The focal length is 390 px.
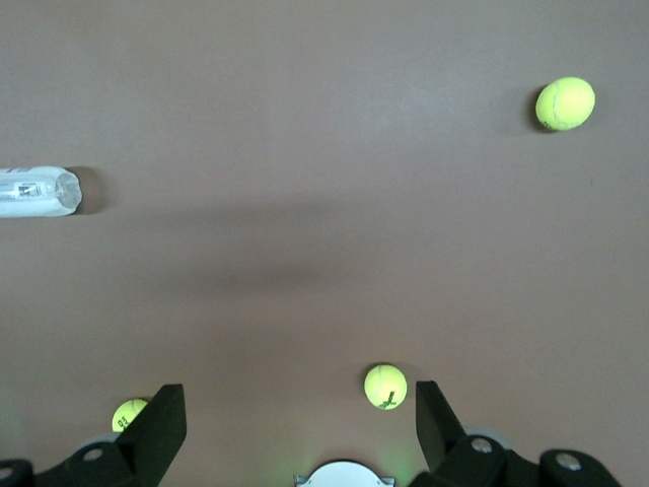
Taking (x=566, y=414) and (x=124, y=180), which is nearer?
(x=124, y=180)

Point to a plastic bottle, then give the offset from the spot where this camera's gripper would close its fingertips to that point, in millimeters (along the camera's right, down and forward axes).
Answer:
[40,194], offset (-398, -132, 390)

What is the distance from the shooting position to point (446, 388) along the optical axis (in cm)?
67.3

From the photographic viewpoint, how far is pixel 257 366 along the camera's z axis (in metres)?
0.684

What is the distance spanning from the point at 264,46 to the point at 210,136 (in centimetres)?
15.1

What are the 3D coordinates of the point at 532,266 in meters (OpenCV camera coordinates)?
(0.322, 0.033, 0.610)

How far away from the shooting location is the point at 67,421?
0.742 meters

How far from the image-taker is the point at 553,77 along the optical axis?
53.8cm

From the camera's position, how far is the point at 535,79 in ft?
1.771

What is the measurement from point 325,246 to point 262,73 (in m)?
0.270

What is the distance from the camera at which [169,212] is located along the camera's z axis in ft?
2.043

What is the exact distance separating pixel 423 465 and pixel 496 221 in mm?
465

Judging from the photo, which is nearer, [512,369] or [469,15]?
[469,15]

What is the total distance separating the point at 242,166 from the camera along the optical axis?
596 millimetres

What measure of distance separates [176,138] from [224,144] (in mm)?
74

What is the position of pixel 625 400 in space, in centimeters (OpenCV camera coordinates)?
(50.5, 26.3, 65.8)

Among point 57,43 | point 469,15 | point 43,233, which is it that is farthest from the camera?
point 43,233

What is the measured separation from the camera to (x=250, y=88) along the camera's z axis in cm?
56.6
